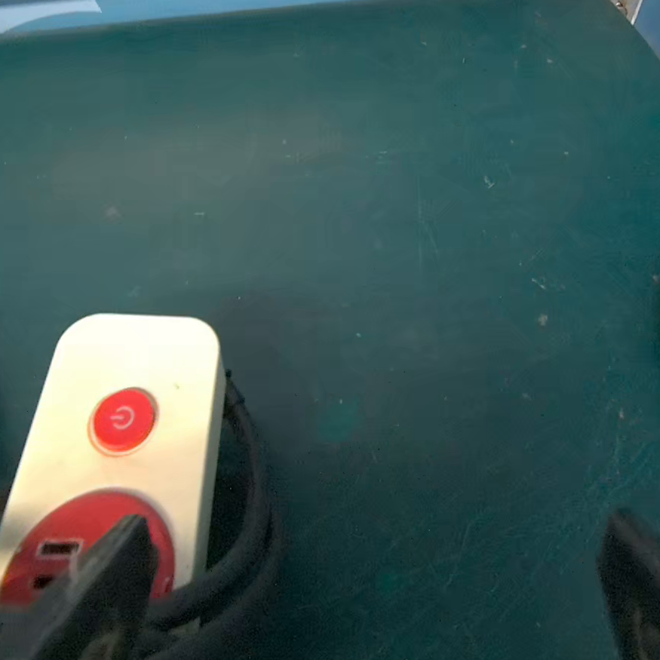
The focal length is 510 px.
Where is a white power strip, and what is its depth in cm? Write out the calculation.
Location: (121, 446)
Endpoints: (22, 454), (214, 476)
Size in the image = √((214 - 22)² + (476 - 454)²) = 193 px
Physical size ≈ 4.9 cm
Depth = focal length × physical size / size in the image = 510 × 4.9 / 193 = 12.9 cm
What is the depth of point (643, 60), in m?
0.346
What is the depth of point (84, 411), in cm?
13.6
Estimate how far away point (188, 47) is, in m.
0.362
